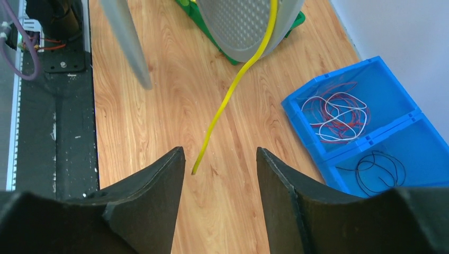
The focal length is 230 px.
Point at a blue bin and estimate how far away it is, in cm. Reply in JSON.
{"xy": [379, 91], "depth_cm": 52.7}
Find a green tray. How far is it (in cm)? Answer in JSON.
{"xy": [194, 13], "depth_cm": 54.0}
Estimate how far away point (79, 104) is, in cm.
43.3
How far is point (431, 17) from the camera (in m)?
0.513
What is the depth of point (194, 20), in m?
0.566
